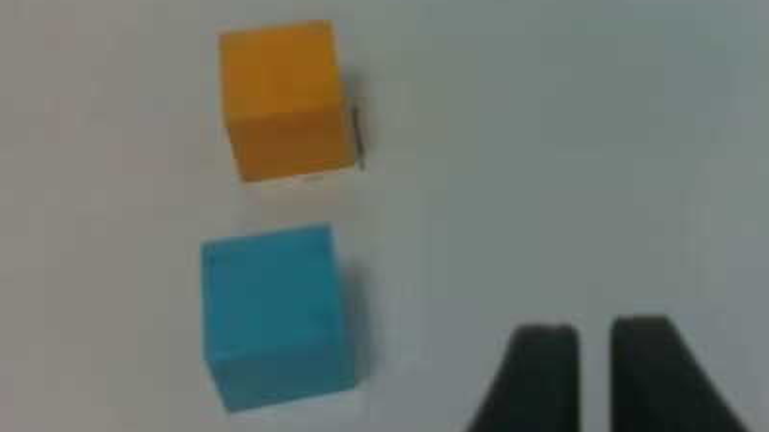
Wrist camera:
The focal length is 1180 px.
Operator: If a horizontal line swept down the image from its top edge, which would it touch first, the blue cube near (276, 324) or the orange block near (283, 111)?
Robot: the orange block
Operator: If the gripper visits the orange block near (283, 111) and then comes home, is the outward part of the trip rightward as seen from the wrist camera?
Robot: no
